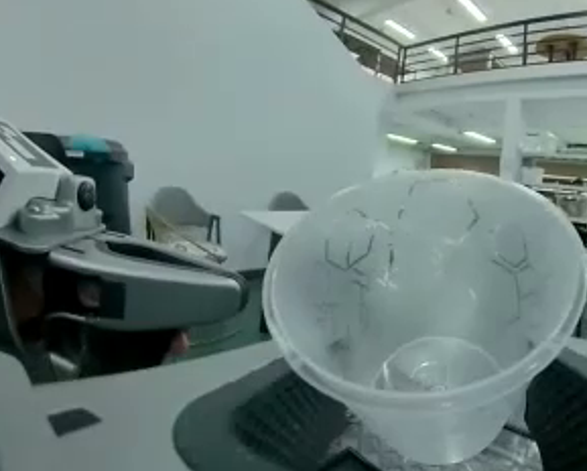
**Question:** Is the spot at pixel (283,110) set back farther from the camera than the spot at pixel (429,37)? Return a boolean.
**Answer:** false

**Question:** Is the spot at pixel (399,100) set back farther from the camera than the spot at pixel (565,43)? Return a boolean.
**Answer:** true

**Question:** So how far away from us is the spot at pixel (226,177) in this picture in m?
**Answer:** 2.55

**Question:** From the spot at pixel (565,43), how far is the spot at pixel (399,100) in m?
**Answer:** 2.93

